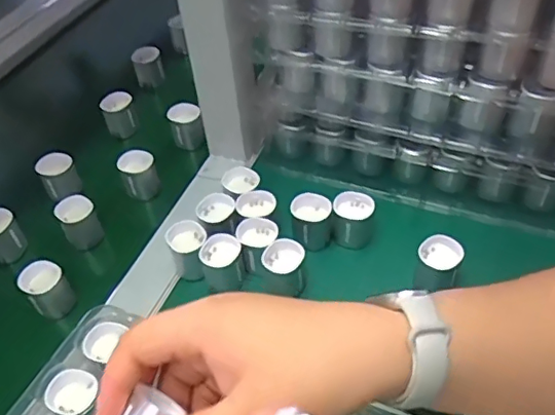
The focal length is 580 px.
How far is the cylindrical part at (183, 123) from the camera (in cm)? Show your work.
Endpoints: (185, 102), (185, 150)
True size ≈ 4.6 cm
Apparent size = 150 - 102 = 48 px
Depth = focal length * true size / apparent size = 580 * 4.6 / 48 = 55.6 cm
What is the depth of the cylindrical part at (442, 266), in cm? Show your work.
Endpoints: (439, 233), (439, 290)
True size ≈ 4.1 cm
Apparent size = 290 - 233 = 57 px
Depth = focal length * true size / apparent size = 580 * 4.1 / 57 = 41.7 cm
